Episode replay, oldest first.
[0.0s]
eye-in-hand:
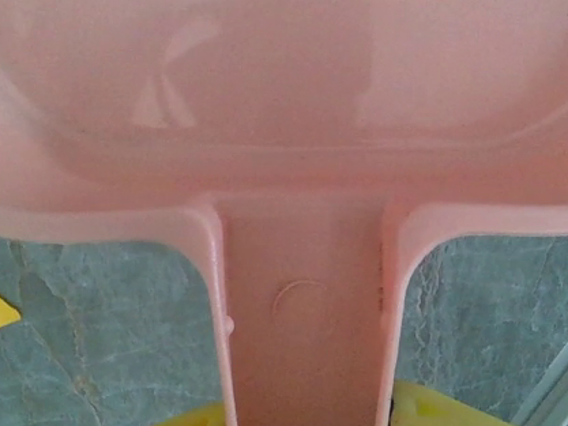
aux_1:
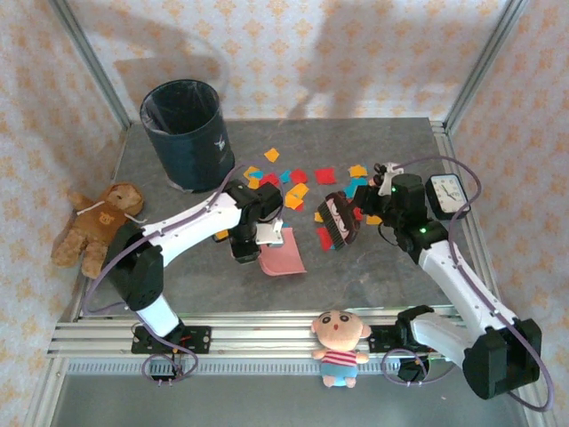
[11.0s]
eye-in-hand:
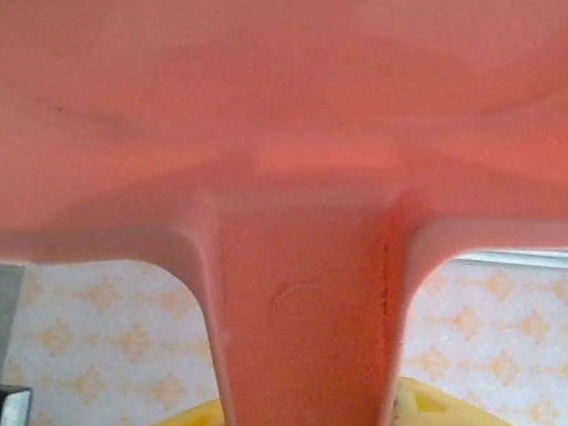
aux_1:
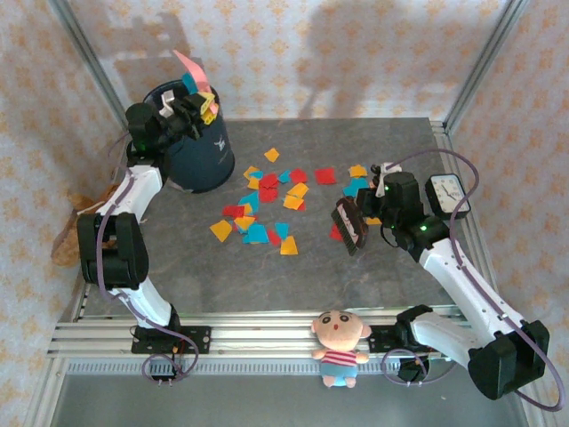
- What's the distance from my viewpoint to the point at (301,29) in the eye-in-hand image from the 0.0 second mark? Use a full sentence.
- The point at (301,29) in the eye-in-hand image from the 0.0 second mark appears at a camera distance of 8.6 centimeters.
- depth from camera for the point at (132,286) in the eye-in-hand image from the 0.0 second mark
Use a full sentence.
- Along the camera's viewing axis, the point at (132,286) in the eye-in-hand image from the 0.0 second mark is 19.5 centimeters out.
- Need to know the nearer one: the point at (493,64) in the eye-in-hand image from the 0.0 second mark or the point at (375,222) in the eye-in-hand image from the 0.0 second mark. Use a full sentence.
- Between the point at (493,64) in the eye-in-hand image from the 0.0 second mark and the point at (375,222) in the eye-in-hand image from the 0.0 second mark, the one closer to the camera is the point at (375,222) in the eye-in-hand image from the 0.0 second mark.
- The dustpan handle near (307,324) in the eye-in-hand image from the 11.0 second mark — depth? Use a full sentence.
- Relative to the camera, the dustpan handle near (307,324) in the eye-in-hand image from the 11.0 second mark sits at a depth of 6.8 centimeters.
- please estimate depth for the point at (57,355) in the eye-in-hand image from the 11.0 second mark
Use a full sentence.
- Measured from the camera, the point at (57,355) in the eye-in-hand image from the 11.0 second mark is 83.6 centimeters away.
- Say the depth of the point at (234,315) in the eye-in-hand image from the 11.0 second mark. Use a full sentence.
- The depth of the point at (234,315) in the eye-in-hand image from the 11.0 second mark is 6.7 centimeters.
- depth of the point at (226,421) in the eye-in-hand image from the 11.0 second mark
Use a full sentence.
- The camera sees the point at (226,421) in the eye-in-hand image from the 11.0 second mark at a depth of 6.8 centimeters.
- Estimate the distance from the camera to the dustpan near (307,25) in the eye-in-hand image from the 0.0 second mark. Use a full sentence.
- The photo places the dustpan near (307,25) in the eye-in-hand image from the 0.0 second mark at a depth of 8.6 centimeters.
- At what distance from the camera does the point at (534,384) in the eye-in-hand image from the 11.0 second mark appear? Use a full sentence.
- Along the camera's viewing axis, the point at (534,384) in the eye-in-hand image from the 11.0 second mark is 86.6 centimeters out.
